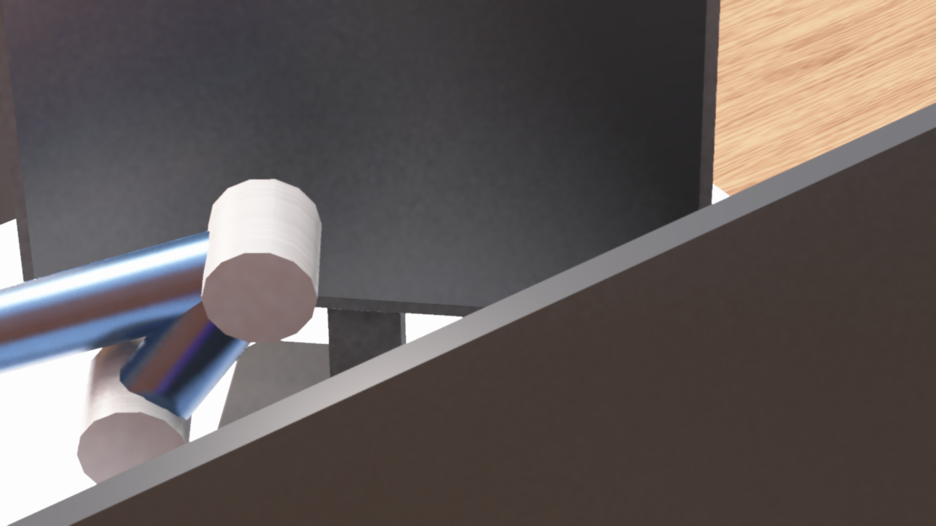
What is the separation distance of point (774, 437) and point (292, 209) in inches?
13.79

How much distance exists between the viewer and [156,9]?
7.279 ft

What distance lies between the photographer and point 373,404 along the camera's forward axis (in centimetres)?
177.9

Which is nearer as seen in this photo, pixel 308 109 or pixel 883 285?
pixel 883 285

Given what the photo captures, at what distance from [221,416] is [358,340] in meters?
0.126

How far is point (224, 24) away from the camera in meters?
2.219

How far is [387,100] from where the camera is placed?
2241 millimetres

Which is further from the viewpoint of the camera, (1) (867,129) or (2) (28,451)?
(1) (867,129)

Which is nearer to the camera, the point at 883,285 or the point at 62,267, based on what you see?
the point at 883,285

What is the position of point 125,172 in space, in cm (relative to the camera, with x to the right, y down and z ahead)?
(-24.6, -6.5, 230.6)

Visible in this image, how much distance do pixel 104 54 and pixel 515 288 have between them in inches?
13.47

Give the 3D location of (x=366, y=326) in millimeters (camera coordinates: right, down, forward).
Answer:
(-75, 47, 2378)

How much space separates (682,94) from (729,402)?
0.307 metres

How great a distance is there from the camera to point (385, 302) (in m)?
2.350

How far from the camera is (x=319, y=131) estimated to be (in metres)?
2.264

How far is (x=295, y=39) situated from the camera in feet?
7.283

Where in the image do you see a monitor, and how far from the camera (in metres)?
(374,129), 2.257 metres

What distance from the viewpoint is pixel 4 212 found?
9.669ft
